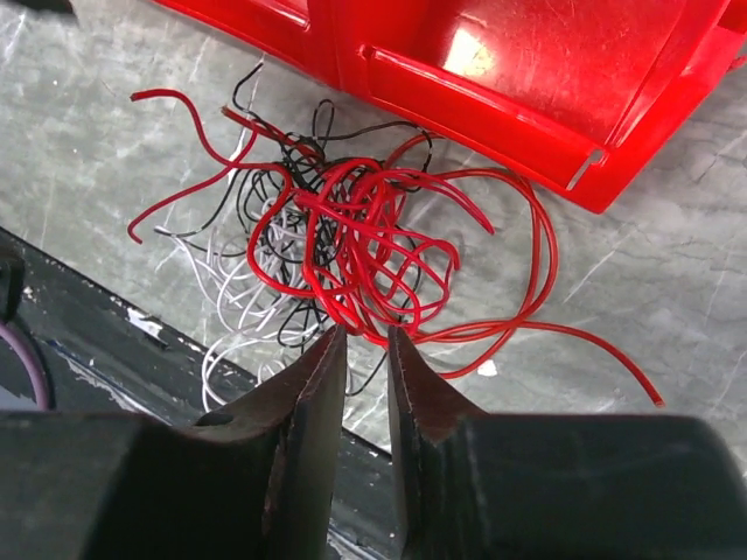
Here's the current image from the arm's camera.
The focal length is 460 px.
the red plastic compartment tray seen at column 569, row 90 distance from fingertips: 14 cm.
